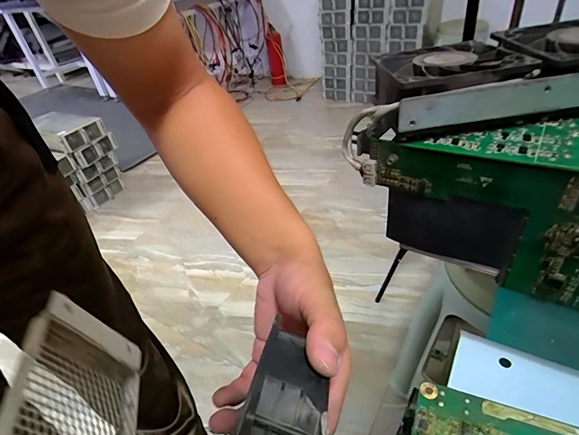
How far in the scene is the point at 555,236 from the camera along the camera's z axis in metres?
0.233

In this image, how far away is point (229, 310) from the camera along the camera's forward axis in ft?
4.002

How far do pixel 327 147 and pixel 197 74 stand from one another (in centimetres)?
183.2

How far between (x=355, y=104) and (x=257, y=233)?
92.82 inches

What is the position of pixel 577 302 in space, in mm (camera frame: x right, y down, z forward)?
(208, 61, 253)

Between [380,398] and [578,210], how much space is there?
873 millimetres

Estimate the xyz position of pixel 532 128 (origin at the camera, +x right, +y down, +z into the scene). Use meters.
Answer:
(0.172, -0.063, 0.248)

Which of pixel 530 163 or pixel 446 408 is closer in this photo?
pixel 446 408

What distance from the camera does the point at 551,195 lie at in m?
0.222

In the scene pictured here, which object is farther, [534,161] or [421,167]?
[421,167]

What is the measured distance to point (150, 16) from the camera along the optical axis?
263 millimetres

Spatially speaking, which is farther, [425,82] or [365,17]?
[365,17]

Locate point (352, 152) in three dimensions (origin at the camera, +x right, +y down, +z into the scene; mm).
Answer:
(52, -53, 288)

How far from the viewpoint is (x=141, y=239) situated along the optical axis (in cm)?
158.3

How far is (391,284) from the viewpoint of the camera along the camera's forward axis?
1214 mm

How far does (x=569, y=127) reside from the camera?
242mm

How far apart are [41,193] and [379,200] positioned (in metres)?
1.301

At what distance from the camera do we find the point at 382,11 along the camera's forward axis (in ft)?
6.547

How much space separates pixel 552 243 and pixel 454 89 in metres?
0.123

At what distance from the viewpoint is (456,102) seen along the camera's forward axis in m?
0.232

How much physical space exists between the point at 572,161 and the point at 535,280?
9.9cm

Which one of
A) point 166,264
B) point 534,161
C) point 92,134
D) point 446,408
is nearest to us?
point 446,408

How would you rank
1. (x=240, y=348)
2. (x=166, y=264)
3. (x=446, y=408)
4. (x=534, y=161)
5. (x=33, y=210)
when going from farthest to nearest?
(x=166, y=264) > (x=240, y=348) > (x=33, y=210) > (x=534, y=161) > (x=446, y=408)
